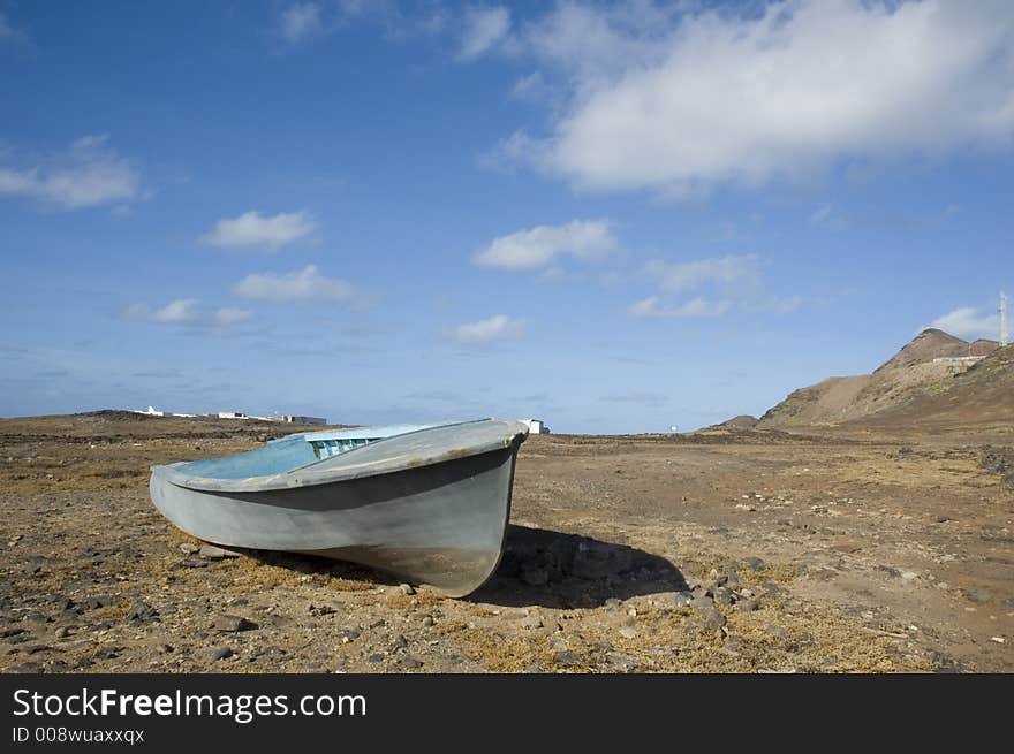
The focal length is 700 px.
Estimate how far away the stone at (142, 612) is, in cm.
603.5
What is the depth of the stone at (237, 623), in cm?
576.6
